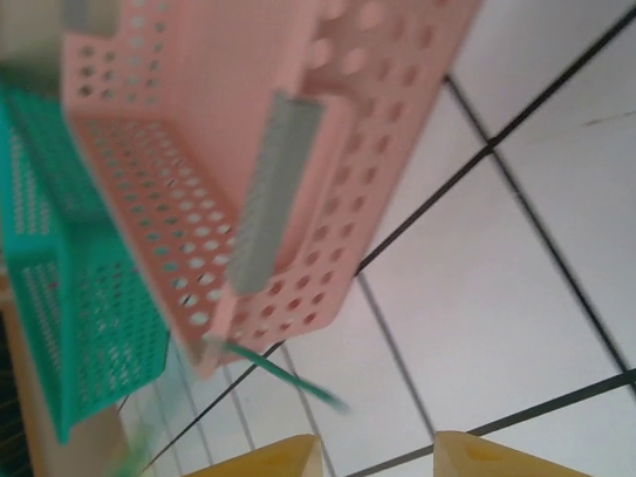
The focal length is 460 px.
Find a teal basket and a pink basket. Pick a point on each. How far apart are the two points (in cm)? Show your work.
Teal basket: pixel (95, 331), depth ≈ 39.4 cm
Pink basket: pixel (169, 99), depth ≈ 39.2 cm
Offset across the image ≈ 20.8 cm
Depth offset = 39.4 - 39.2 = 0.2 cm
Distance = sqrt(offset across the image^2 + depth offset^2) = sqrt(20.8^2 + 0.2^2) = 20.8 cm
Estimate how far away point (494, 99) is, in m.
0.182
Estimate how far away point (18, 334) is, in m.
0.743
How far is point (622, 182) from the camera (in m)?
0.152
